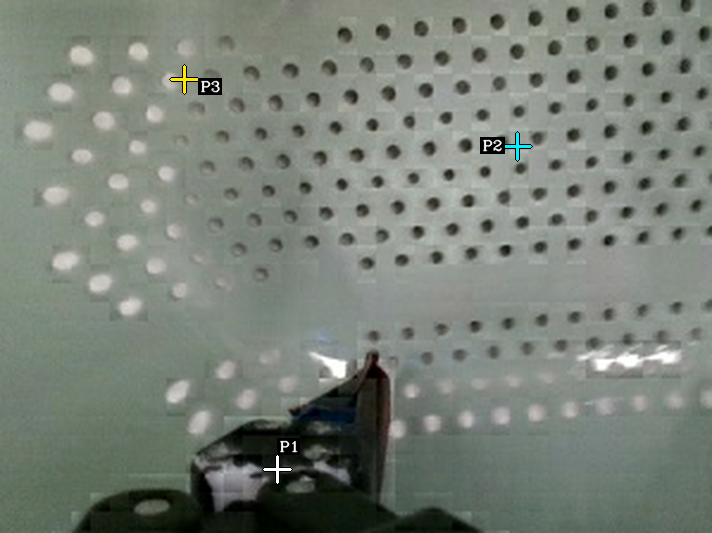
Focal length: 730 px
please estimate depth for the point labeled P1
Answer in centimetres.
11.0 centimetres
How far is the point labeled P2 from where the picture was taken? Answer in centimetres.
18.6 centimetres
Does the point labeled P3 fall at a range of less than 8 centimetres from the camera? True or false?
False
